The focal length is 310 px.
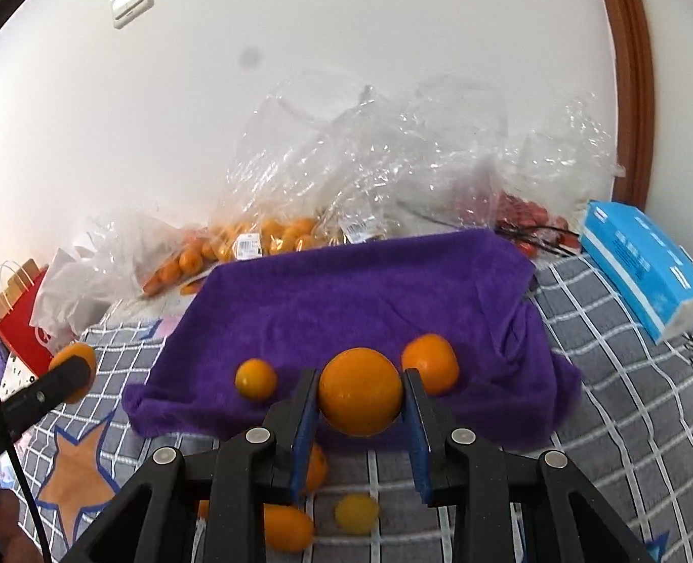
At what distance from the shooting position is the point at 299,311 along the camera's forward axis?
12.56 inches

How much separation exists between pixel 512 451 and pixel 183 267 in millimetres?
481

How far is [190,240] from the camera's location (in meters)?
0.463

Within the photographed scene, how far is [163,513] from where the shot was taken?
43mm

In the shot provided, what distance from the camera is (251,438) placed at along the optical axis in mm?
73

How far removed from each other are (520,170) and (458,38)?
0.213 m

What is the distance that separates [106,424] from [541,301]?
471 millimetres

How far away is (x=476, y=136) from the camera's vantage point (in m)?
0.249

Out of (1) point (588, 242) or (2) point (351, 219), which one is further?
(2) point (351, 219)

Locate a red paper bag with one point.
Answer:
[21,307]

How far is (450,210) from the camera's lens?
0.330 m

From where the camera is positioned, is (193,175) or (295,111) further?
(193,175)

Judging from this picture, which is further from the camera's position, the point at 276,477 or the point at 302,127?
the point at 302,127

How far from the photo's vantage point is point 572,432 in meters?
0.150

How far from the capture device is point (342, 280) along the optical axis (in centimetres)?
34.2

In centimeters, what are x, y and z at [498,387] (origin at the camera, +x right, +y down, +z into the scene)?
(10.7, 7.4, 19.2)

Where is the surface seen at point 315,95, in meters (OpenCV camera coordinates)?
(-0.047, -0.268, 0.390)

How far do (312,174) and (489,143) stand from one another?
229 millimetres

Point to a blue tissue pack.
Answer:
(646, 267)
